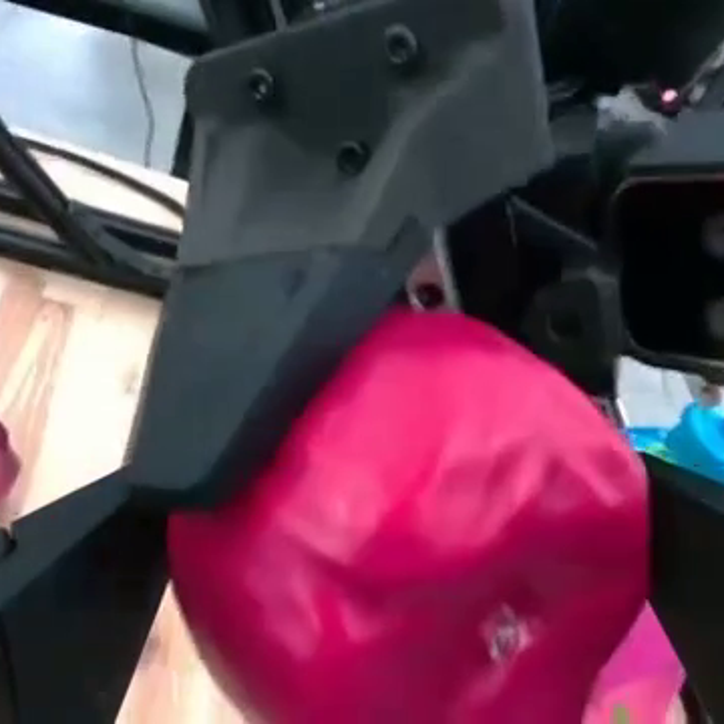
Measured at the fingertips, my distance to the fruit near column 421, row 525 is 0.037 m.
